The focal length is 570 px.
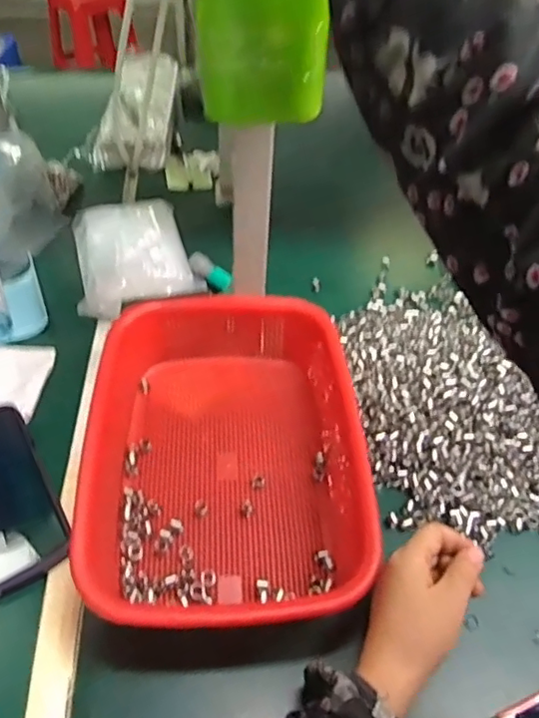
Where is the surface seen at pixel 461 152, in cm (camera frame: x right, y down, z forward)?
(6.9, -7.4, 20.3)

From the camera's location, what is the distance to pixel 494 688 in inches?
15.44

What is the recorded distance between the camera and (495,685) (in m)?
0.39

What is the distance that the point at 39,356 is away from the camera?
0.58 meters

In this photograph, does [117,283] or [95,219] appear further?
[95,219]

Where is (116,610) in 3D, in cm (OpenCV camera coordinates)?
(-9.5, 15.6, 34.7)

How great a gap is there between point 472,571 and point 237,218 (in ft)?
1.07

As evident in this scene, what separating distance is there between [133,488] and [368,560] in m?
0.20

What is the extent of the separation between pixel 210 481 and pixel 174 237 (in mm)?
336

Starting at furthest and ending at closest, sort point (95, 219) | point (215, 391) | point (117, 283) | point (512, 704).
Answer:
point (95, 219) → point (117, 283) → point (215, 391) → point (512, 704)

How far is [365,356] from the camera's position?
1.880 ft

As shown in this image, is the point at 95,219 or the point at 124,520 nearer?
the point at 124,520

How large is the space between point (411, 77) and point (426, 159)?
3.0 centimetres

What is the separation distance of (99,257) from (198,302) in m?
0.19

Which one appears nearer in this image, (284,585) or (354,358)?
(284,585)

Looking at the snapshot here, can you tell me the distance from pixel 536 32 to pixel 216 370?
424 mm

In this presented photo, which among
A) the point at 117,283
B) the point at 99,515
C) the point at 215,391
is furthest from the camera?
the point at 117,283

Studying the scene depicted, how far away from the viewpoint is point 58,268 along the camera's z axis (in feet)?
2.53

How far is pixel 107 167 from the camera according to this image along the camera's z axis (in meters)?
0.85

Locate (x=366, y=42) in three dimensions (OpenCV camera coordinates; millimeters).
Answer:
(38, -125, 224)

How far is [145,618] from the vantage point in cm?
34.7

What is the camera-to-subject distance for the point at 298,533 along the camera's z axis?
45.1 centimetres

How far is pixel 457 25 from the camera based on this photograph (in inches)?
7.50
